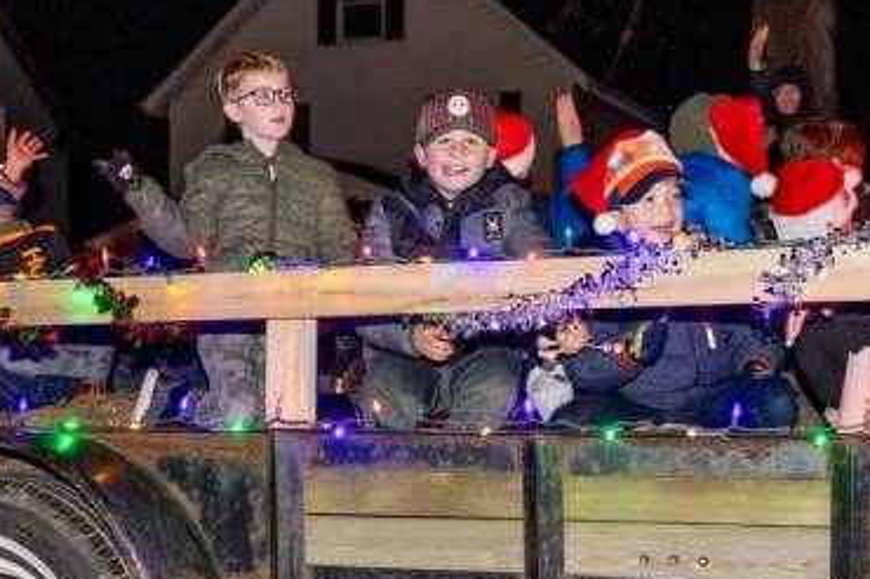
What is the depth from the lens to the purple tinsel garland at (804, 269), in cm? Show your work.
Edges: (764, 323), (857, 231)
Actual size across the view: about 27.5 cm
Apparent size = sqrt((857 - 764)^2 + (323 - 231)^2) = 131 px
Focal length: about 1580 px
Distance from the camera = focal length * actual size / apparent size = 1580 * 27.5 / 131 = 331.7 cm
